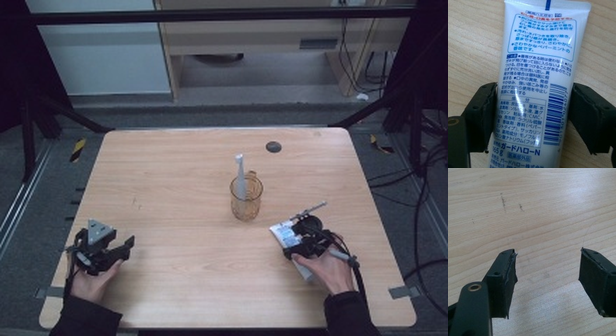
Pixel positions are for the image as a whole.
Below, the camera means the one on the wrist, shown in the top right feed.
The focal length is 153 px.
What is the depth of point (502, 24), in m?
0.12
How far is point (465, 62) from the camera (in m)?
0.12
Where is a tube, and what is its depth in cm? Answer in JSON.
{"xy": [536, 84], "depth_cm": 8.3}
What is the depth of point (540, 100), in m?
0.08
